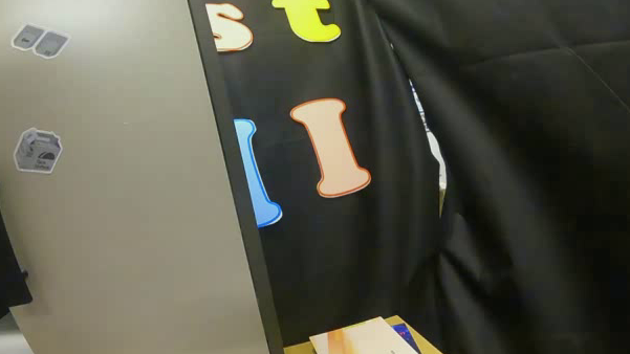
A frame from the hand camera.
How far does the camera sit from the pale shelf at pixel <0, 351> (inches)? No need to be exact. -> Around 9 inches
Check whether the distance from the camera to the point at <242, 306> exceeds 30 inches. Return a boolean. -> False
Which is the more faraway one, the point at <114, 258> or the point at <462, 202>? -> The point at <462, 202>
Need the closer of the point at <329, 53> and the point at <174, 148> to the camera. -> The point at <174, 148>
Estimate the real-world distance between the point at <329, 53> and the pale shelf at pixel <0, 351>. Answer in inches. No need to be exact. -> Around 44 inches
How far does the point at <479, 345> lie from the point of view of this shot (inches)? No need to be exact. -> Around 30 inches
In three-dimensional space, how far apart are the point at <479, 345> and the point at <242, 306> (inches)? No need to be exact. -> Around 33 inches
